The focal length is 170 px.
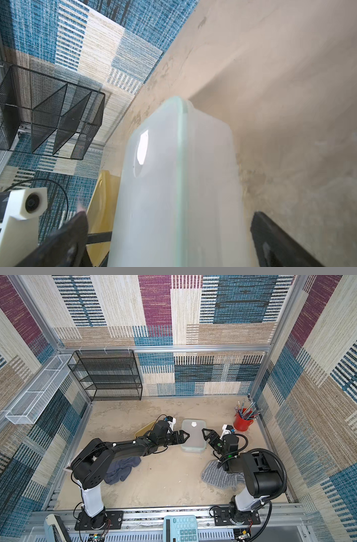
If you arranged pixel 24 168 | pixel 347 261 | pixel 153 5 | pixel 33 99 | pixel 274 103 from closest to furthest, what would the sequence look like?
pixel 347 261 < pixel 274 103 < pixel 153 5 < pixel 33 99 < pixel 24 168

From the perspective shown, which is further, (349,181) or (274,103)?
(274,103)

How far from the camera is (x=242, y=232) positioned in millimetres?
148

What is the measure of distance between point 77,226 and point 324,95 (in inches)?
6.76

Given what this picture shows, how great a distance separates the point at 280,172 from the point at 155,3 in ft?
1.321

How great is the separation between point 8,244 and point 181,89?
0.959ft

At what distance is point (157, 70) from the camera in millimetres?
437

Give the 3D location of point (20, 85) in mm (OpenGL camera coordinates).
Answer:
(-535, 152, -544)

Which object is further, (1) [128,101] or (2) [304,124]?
(1) [128,101]

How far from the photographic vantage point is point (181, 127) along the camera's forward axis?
13.5cm

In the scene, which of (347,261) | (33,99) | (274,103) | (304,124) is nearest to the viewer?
(347,261)

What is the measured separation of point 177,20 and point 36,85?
1.696 feet

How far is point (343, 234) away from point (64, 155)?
3.116 feet

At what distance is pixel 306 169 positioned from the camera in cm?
12.4

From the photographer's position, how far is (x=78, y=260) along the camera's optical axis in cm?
8.6

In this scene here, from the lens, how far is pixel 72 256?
8.3 cm

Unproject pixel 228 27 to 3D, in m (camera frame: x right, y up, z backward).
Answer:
(0.069, 0.137, -0.233)

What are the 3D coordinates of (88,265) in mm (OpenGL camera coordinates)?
(-118, -161, -225)

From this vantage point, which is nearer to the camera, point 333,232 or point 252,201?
point 333,232

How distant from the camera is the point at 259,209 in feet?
0.474

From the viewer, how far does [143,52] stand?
470 mm

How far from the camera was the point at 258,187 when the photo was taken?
5.87 inches
